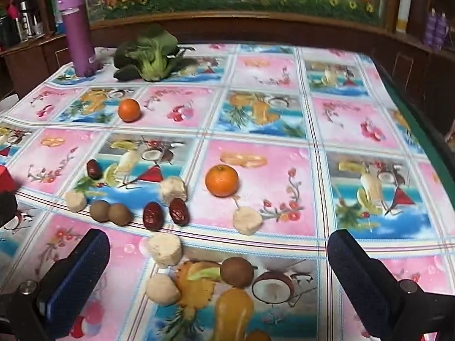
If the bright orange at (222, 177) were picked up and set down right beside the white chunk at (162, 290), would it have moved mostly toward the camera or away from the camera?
Toward the camera.
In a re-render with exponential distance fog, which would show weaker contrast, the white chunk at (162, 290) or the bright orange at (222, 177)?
The bright orange.
